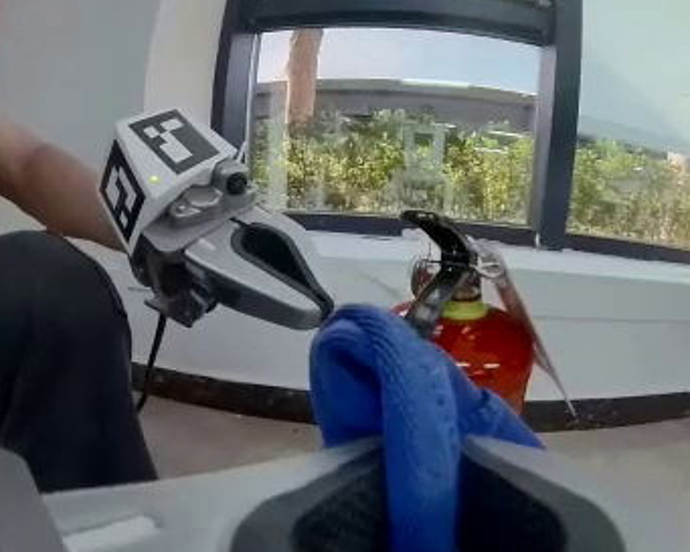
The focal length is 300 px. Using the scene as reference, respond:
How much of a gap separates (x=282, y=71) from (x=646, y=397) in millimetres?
1346

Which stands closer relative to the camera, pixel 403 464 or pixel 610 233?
pixel 403 464

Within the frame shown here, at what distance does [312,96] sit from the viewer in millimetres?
859

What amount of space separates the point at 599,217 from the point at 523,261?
45.5 cm

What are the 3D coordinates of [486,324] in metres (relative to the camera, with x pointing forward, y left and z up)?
(0.187, -0.093, -0.033)

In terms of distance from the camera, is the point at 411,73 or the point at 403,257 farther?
the point at 411,73

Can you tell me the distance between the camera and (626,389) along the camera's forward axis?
47.4cm

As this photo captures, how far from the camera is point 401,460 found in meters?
0.074

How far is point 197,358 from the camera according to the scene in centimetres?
71.1

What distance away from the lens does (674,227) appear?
62.1cm

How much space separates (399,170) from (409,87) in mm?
243

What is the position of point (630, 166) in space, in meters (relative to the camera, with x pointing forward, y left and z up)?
(0.633, -0.836, 0.355)

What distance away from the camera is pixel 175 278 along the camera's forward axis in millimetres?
231

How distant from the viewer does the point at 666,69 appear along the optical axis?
1.660ft

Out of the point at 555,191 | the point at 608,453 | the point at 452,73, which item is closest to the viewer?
the point at 608,453

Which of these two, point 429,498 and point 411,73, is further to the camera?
point 411,73

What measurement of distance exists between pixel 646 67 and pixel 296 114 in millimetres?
1106

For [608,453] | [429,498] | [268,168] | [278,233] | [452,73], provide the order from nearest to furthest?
[429,498] → [278,233] → [608,453] → [452,73] → [268,168]

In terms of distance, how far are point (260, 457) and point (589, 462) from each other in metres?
0.686

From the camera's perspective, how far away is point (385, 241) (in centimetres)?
72.1

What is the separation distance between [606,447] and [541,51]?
1072mm

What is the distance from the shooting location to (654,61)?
51.5cm

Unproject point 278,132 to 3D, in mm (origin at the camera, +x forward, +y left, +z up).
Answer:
(913, 216, 430)
